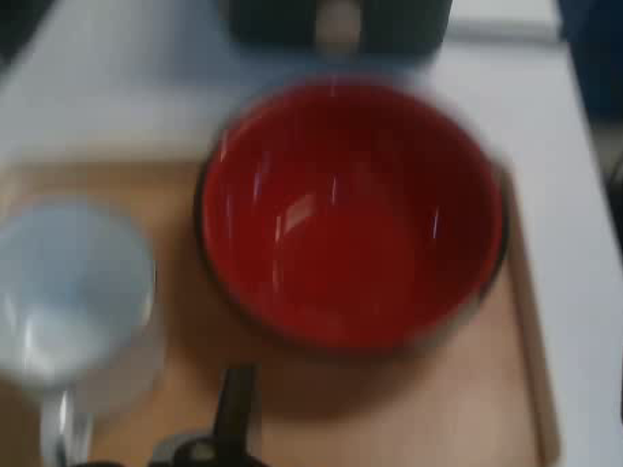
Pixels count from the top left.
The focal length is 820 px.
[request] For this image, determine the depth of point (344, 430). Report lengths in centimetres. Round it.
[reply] Looks like 41 cm.
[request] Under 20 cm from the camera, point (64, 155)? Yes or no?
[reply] No
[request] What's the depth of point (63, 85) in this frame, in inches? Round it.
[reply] It's 20 in away.
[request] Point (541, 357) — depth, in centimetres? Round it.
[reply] About 43 cm from the camera.
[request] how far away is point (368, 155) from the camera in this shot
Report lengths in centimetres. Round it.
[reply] Depth: 46 cm.
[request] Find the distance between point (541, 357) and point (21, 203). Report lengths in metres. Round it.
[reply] About 0.30 m, straight-line.
